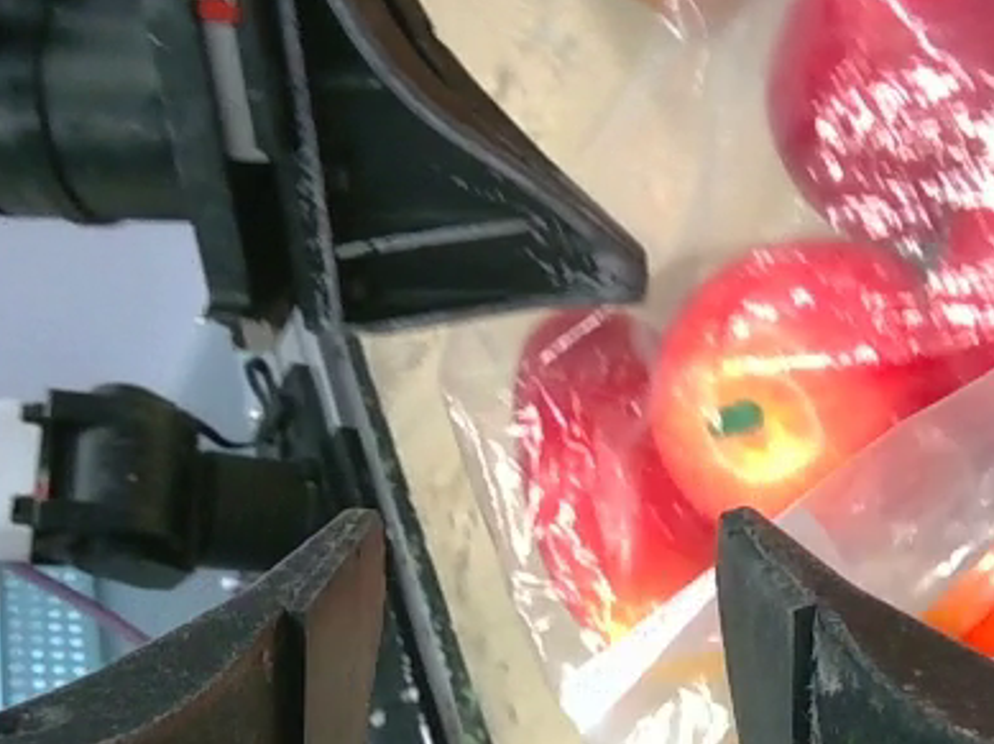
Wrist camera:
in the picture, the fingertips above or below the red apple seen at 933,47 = below
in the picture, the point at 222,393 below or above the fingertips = above
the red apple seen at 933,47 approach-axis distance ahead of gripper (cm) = 11
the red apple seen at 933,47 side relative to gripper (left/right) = right
